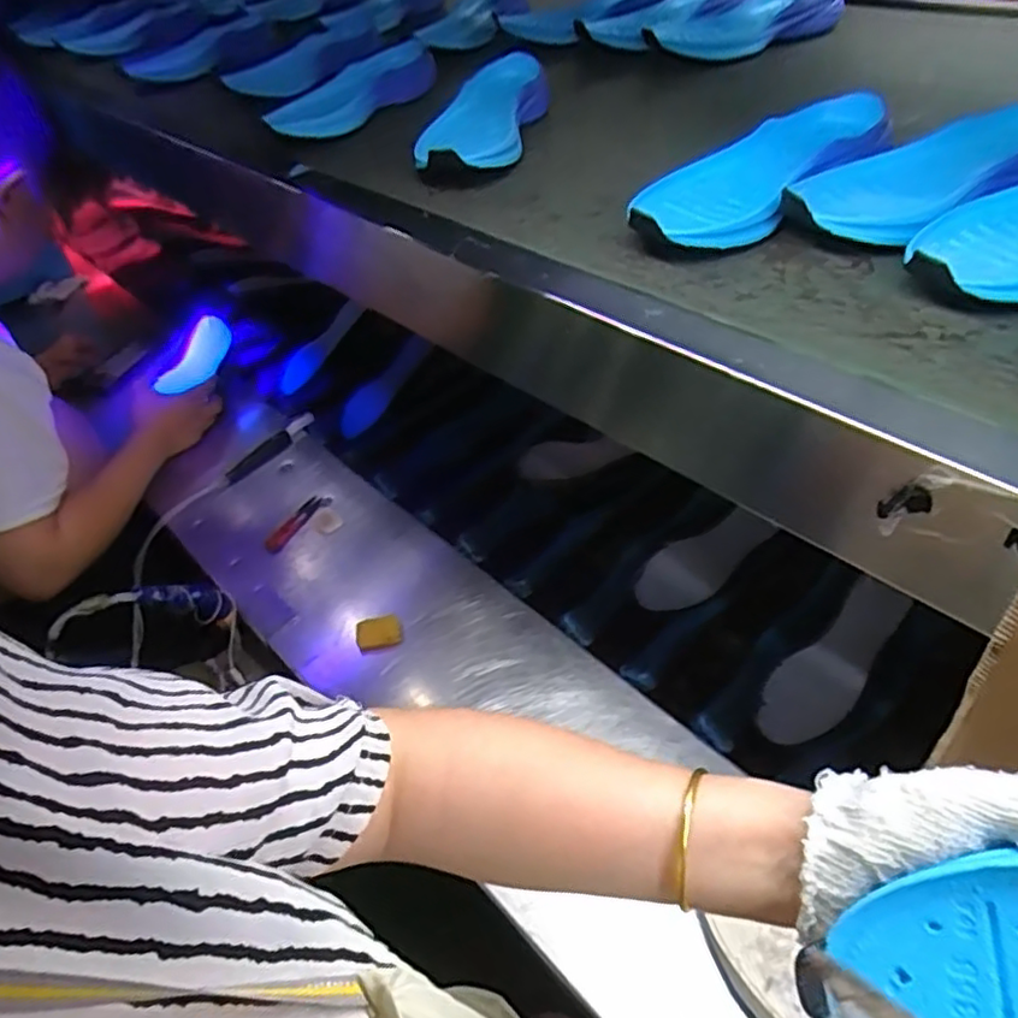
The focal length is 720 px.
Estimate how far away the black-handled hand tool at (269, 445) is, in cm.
108.0
